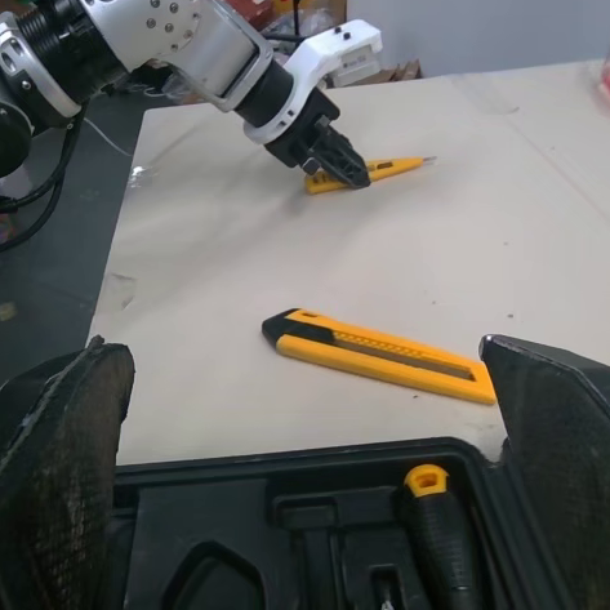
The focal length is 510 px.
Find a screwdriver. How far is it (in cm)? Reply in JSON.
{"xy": [432, 513], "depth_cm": 20.4}
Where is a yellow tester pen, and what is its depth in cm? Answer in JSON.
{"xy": [306, 335], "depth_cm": 29.8}
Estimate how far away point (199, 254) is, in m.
0.385
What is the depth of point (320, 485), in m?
0.226
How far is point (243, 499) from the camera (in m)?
0.221
